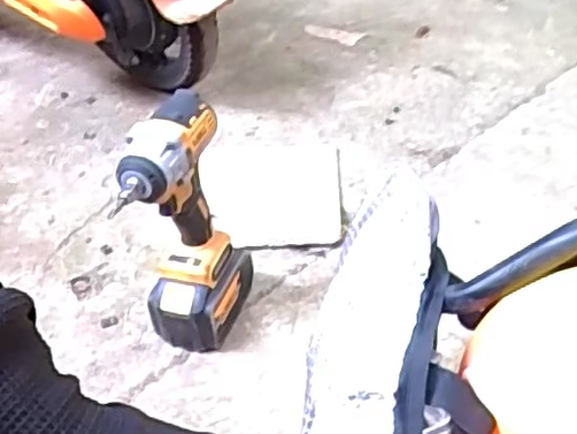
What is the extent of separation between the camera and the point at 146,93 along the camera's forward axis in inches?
48.91

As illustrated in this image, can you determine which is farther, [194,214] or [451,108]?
[451,108]

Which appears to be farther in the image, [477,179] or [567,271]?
[477,179]

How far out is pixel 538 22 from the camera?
53.55 inches

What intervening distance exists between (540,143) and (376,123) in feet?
0.810

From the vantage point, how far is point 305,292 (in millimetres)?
849

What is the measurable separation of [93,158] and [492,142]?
608mm

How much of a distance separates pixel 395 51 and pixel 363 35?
0.321ft

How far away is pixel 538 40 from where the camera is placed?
1.301 m

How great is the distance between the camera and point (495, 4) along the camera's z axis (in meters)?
1.434

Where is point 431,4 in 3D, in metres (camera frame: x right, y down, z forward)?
(0.302, -0.448, 1.502)

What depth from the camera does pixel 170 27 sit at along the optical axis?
3.472 feet

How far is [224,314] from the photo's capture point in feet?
2.571

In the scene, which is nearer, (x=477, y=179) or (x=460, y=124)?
(x=477, y=179)

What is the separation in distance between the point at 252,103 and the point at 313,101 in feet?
0.337

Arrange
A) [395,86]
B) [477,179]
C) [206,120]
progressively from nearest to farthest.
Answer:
[206,120] < [477,179] < [395,86]

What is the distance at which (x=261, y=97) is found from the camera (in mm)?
1175

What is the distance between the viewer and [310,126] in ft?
3.626

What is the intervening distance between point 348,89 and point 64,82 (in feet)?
1.719

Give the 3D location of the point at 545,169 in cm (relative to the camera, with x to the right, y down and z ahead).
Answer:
(35.9, -6.6, 100.7)

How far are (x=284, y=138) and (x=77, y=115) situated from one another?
374 mm

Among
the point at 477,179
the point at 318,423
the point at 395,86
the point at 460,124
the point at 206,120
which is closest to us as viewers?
the point at 318,423

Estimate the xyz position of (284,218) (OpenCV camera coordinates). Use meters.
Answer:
(-0.006, 0.001, 1.063)
